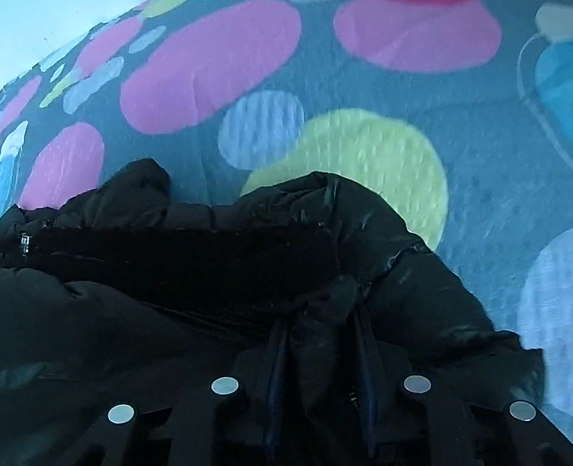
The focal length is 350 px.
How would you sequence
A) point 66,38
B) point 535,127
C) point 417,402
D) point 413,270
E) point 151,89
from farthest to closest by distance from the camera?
1. point 66,38
2. point 151,89
3. point 535,127
4. point 413,270
5. point 417,402

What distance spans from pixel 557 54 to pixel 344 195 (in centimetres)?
18.0

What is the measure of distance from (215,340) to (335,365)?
0.046m

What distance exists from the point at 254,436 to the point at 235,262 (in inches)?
2.84

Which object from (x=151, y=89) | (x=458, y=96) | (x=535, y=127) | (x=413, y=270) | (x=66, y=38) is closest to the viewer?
(x=413, y=270)

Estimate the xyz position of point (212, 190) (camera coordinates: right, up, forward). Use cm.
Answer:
(-3.8, 2.1, 17.4)

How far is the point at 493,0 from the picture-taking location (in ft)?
0.611

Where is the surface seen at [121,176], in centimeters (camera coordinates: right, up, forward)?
(-8.9, 3.0, 16.9)

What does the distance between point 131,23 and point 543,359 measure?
0.510 meters

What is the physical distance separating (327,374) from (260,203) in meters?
0.071

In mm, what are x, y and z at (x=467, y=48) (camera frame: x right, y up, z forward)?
(107, 114, 169)

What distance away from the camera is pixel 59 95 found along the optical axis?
0.326 meters

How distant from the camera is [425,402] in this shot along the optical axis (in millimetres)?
66

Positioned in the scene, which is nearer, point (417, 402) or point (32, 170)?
point (417, 402)

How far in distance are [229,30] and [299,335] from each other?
0.826ft

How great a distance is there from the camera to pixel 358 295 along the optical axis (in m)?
0.110

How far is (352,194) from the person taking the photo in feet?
0.428

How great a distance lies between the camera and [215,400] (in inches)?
2.79

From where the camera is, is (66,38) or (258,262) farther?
(66,38)

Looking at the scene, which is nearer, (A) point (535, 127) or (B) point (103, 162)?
(A) point (535, 127)

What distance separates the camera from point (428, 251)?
117 mm

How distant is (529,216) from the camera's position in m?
0.116

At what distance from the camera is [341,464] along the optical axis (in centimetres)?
8.9
